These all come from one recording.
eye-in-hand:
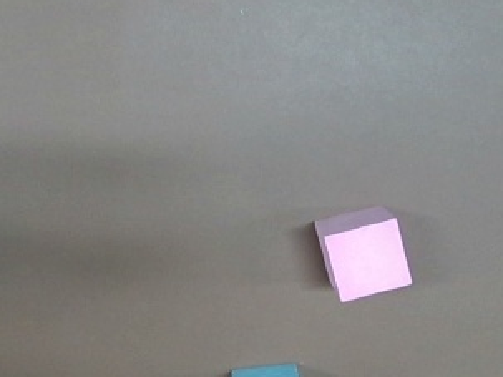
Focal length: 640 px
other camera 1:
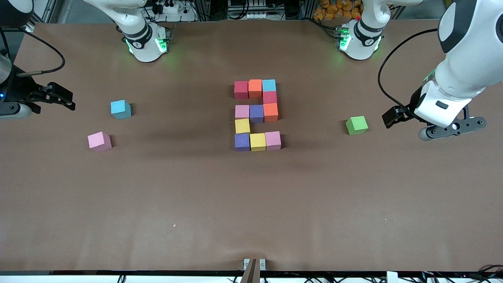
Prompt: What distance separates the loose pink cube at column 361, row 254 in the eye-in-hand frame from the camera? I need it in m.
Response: 0.534 metres

